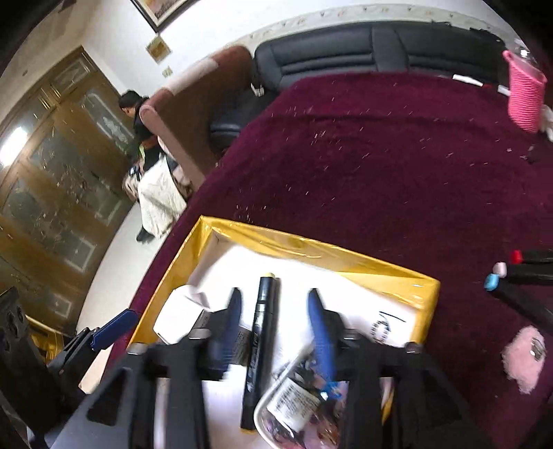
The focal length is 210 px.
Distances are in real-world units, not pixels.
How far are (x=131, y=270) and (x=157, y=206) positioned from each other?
2.296ft

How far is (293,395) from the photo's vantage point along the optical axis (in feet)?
0.36

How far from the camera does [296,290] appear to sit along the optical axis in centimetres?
17.8

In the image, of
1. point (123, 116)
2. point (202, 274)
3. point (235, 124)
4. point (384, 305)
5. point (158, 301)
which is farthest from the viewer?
point (123, 116)

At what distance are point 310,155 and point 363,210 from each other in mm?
117

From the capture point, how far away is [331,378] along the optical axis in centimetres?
6.7

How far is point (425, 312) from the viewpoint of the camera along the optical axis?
0.319ft

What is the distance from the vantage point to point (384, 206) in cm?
18.6

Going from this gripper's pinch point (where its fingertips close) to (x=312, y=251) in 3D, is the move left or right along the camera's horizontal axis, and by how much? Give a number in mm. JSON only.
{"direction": "right", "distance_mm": 29}

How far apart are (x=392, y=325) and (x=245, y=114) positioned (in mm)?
1294

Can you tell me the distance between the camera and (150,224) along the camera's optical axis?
1.70 m

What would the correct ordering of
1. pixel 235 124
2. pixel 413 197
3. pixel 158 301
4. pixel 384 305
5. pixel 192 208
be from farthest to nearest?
1. pixel 235 124
2. pixel 192 208
3. pixel 158 301
4. pixel 413 197
5. pixel 384 305

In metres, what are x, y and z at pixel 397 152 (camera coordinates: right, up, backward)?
(0.152, 0.104, -0.212)

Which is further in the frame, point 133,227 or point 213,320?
point 133,227

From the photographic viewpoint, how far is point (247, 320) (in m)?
0.18

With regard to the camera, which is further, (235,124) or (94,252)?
(94,252)

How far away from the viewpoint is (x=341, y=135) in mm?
267

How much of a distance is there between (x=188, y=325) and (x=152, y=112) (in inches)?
47.40

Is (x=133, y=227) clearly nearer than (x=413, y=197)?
No

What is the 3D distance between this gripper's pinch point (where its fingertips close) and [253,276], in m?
0.08

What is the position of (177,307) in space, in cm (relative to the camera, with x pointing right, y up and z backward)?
(-6.3, -4.7, -12.3)

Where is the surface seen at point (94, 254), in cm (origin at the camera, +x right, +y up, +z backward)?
(-241.1, -23.4, -207.5)

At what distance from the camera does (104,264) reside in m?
2.06

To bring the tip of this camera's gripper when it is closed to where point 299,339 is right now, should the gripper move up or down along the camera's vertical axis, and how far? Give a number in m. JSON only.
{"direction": "down", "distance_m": 0.045}

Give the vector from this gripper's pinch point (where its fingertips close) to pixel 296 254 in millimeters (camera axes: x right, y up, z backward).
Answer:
(18, 21, -50)

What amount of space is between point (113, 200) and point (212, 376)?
10.256 feet

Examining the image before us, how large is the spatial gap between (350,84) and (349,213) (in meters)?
0.36
